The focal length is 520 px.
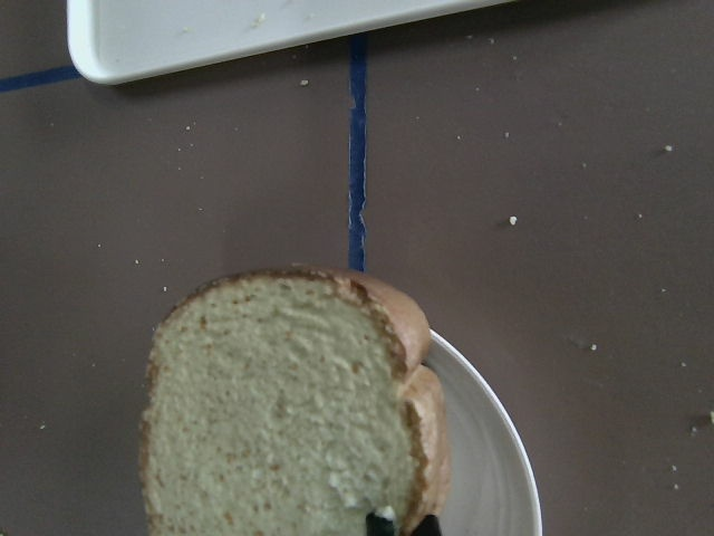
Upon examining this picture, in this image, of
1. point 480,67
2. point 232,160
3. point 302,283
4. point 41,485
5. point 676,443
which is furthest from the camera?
point 41,485

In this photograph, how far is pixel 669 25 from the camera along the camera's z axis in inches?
8.34

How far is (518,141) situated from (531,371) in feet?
0.343

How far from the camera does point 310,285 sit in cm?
15.1

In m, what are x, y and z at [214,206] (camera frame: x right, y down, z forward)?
(-0.082, -0.034, 0.295)

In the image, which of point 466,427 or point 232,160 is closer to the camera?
point 466,427

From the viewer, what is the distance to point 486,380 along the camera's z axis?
0.791 ft

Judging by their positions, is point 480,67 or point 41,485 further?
point 41,485

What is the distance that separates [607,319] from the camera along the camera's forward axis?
0.222m

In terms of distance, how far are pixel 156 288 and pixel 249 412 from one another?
0.177m

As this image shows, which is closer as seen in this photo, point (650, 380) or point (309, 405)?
point (309, 405)

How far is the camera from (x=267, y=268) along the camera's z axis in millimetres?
284

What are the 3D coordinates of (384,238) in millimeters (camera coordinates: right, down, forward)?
(13, -14, 258)

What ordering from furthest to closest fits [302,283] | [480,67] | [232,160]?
[232,160] → [480,67] → [302,283]

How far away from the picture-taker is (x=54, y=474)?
345mm

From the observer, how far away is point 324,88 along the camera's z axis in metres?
0.269

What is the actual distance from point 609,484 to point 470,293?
0.101 m

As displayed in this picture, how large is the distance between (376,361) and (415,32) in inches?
7.02

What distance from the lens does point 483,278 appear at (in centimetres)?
24.1

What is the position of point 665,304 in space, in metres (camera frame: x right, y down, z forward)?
(0.128, 0.016, 0.214)

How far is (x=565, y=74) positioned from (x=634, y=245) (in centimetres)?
8.0

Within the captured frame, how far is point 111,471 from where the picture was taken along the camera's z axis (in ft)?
1.072

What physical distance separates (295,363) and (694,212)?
0.569 feet
